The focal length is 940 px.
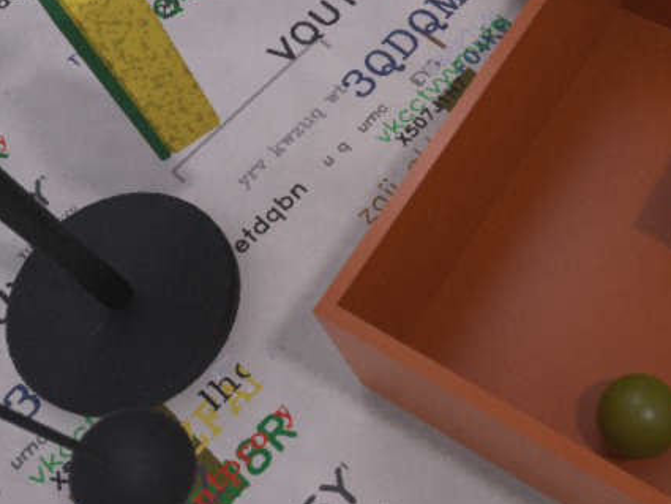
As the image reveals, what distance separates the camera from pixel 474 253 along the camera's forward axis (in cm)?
54.2

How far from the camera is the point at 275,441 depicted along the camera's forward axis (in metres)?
0.53

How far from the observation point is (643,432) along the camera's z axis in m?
0.44

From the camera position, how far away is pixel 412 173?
0.44 meters

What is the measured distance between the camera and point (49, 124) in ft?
2.12

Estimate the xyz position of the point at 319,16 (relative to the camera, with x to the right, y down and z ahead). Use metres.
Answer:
(-0.010, -0.159, 0.638)

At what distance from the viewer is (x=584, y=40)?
553 millimetres

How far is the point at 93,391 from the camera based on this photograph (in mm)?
547

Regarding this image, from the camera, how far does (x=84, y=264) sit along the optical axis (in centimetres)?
51.2

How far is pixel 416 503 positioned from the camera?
19.57 inches
